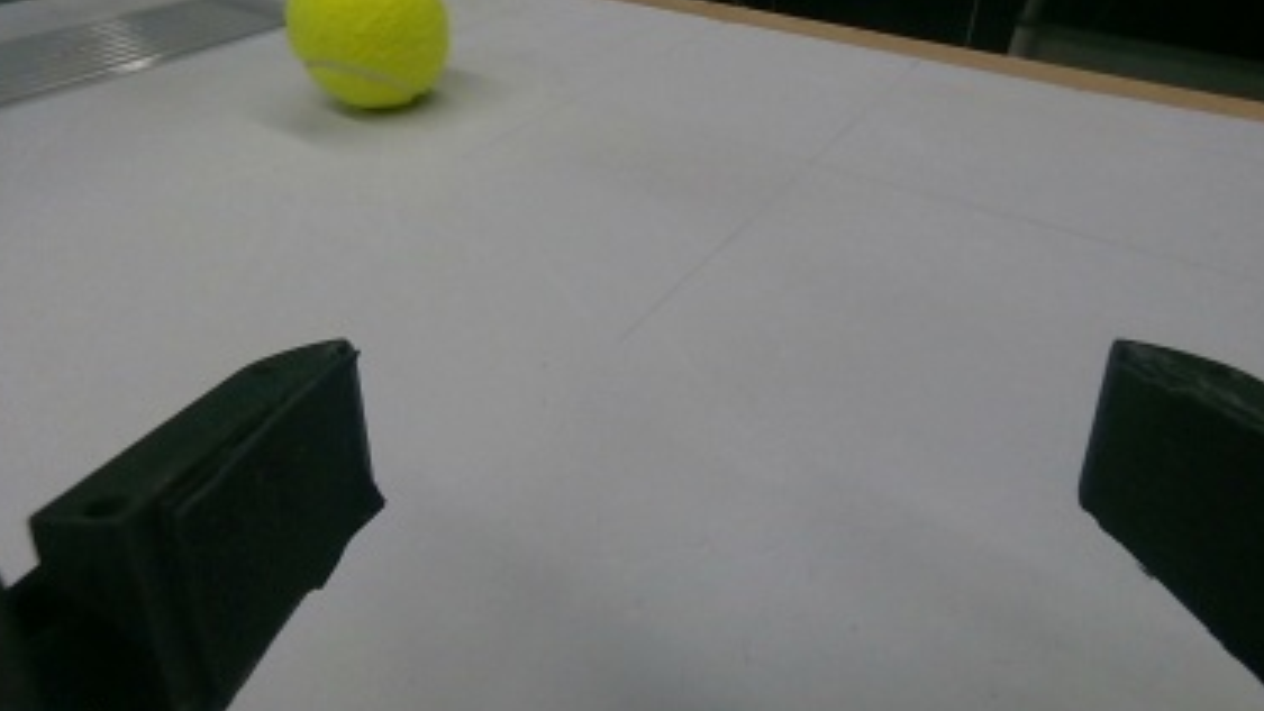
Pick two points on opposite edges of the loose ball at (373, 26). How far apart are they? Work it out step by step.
Physical span ≈ 6.3 cm
Edges: (288, 26), (446, 26)
Span in the image = 446 − 288 = 158 px
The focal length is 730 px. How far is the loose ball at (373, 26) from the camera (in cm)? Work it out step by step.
Depth = focal length × physical span / span in the image = 730 × 6.3 / 158 = 29.1 cm
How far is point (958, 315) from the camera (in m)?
0.221
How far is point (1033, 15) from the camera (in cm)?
142.2
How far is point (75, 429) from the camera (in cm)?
17.9
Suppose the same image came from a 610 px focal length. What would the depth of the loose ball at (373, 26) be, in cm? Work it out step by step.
Depth = focal length × physical span / span in the image = 610 × 6.3 / 158 = 24.3 cm
